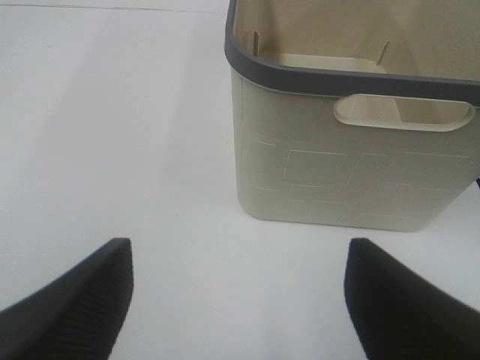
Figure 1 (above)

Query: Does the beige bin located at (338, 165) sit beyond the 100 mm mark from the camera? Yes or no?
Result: yes
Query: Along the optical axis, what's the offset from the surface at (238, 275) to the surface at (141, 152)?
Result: 90 mm
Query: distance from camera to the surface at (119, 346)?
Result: 325 mm
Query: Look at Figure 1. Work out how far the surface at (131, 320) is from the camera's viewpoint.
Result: 338 mm
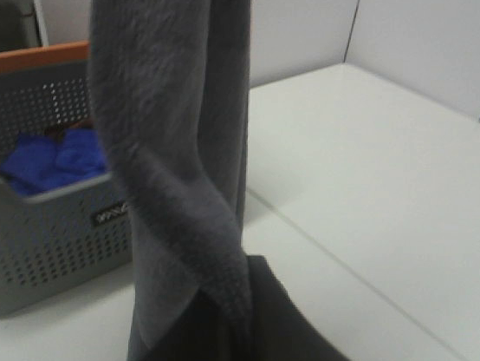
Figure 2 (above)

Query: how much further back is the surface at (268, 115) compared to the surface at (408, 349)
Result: 265 mm
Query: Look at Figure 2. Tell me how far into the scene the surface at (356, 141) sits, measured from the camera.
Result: 691 mm
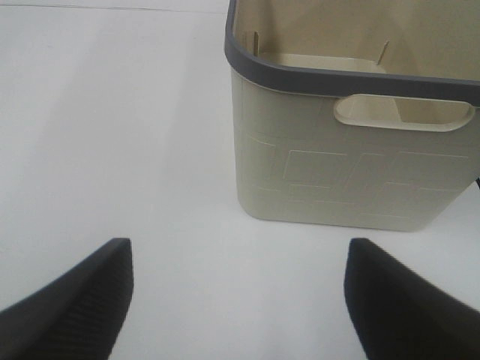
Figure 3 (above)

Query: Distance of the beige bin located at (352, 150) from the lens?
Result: 295 mm
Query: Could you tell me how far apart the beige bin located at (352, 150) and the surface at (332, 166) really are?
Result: 25 mm
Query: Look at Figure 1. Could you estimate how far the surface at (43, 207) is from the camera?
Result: 402 mm
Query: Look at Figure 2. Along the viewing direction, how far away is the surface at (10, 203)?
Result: 360 mm
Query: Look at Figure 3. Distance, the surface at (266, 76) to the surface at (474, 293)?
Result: 308 mm
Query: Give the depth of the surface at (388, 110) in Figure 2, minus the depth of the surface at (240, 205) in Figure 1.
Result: 349 mm
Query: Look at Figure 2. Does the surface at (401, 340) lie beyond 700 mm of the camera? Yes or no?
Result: no
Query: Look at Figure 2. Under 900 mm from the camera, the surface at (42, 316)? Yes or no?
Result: yes
